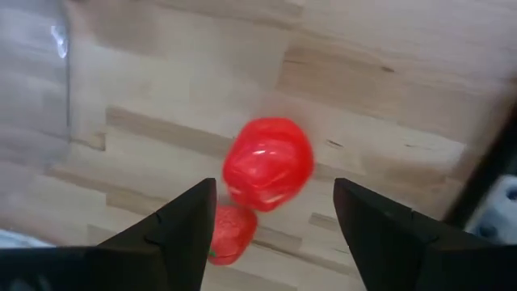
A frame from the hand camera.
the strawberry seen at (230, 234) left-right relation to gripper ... left
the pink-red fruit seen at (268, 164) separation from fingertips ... 4.4 centimetres
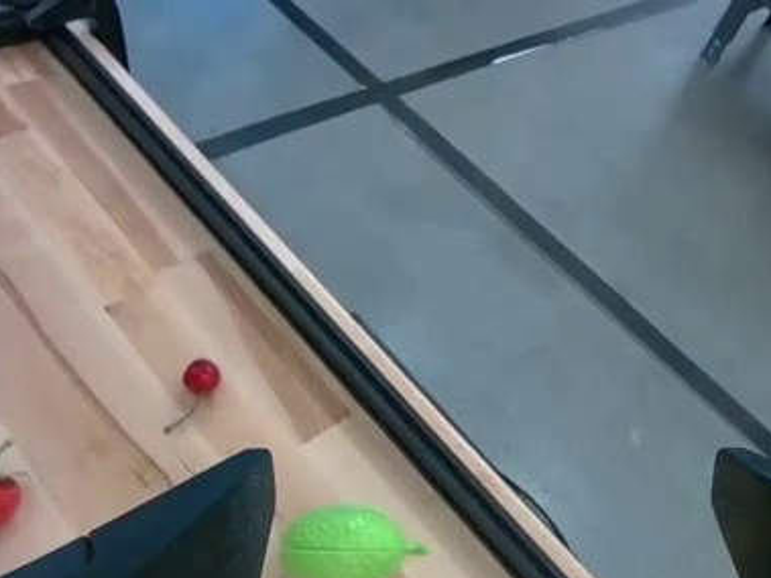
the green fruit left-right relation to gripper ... left
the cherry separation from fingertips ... 35.8 centimetres
